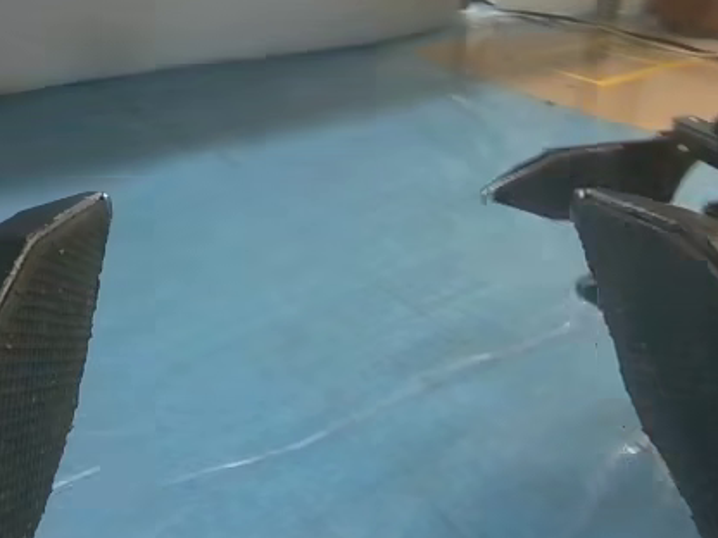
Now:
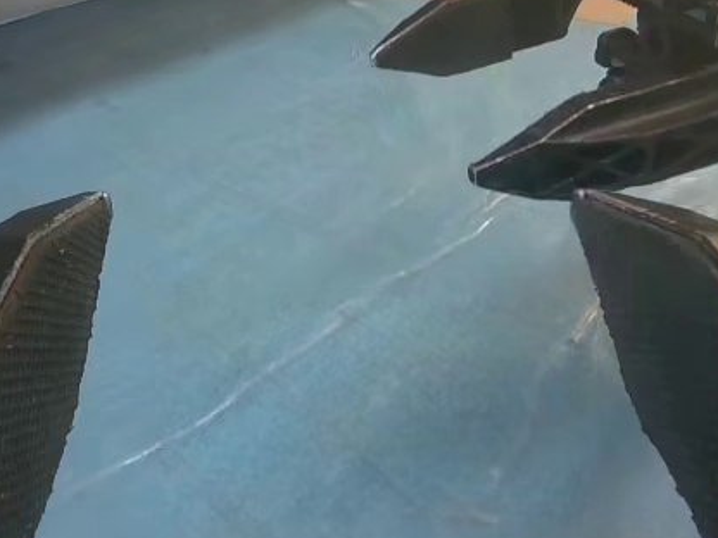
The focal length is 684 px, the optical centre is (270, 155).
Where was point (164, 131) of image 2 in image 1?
[277, 193]
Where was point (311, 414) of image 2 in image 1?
[392, 459]
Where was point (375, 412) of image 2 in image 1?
[449, 469]
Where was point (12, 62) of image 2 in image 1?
[145, 110]
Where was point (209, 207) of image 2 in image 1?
[314, 266]
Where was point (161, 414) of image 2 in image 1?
[260, 434]
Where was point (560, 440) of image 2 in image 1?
[618, 526]
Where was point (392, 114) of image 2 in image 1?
[489, 210]
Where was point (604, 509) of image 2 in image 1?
out of view
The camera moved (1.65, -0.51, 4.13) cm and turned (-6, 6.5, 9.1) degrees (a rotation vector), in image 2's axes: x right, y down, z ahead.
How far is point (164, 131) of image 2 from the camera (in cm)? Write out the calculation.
Same point in image 1: (277, 193)
Lens distortion: small
With the camera's turn undone = (277, 193) rotated by (6, -6.5, -9.1) degrees = (200, 126)
Parallax in x = 200 - 164 = 36 px
Pixels from centre = 200 - 270 = -70 px
Depth = (focal length * move right - pixels from centre * move ahead) / parallax = (684 * 1.65 - (-70) * 4.13) / 36 = (1128.6 - (-289.1)) / 36 = 1417.7 / 36 = 39.4 cm
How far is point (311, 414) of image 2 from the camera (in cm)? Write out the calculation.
Same point in image 1: (392, 459)
Lens distortion: small
With the camera's turn undone = (392, 459) rotated by (6, -6.5, -9.1) degrees = (349, 357)
Parallax in y = 357 - 414 = -57 px
Pixels from centre = 357 - 155 = 202 px
Depth = (focal length * move down - pixels from centre * move ahead) / parallax = (684 * (-0.51) - 202 * 4.13) / (-57) = (-348.84 - 834.26) / (-57) = -1183.1 / (-57) = 20.8 cm
